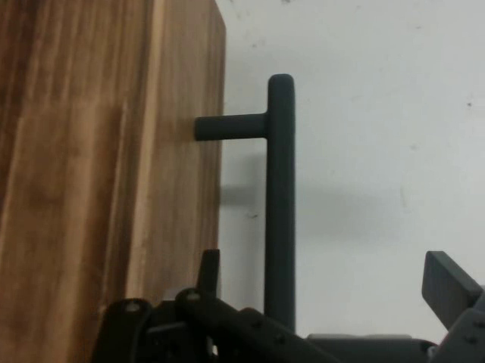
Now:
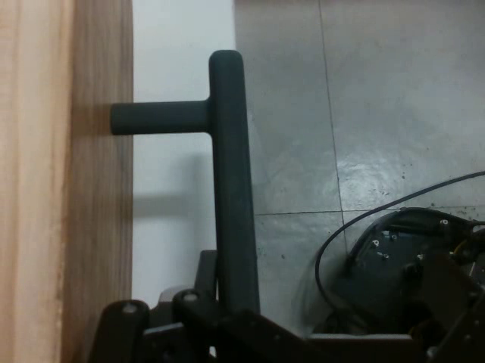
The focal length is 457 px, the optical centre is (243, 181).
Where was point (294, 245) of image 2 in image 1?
out of view
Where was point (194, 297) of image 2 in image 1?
on the gripper
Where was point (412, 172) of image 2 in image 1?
out of view
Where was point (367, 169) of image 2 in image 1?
out of view
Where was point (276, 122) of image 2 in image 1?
out of view
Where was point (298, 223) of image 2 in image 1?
out of view
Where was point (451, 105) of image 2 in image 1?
out of view
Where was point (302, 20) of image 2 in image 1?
out of view
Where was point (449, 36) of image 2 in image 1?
out of view
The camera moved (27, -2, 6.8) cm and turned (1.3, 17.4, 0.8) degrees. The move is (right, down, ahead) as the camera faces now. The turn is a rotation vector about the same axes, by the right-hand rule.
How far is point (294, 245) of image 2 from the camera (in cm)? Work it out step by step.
Same point in image 1: out of view, so can't triangulate
Depth ≈ 81.3 cm
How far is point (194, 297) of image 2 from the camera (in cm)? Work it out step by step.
Same point in image 1: it moves with the camera, so can't triangulate
Depth ≈ 12.8 cm
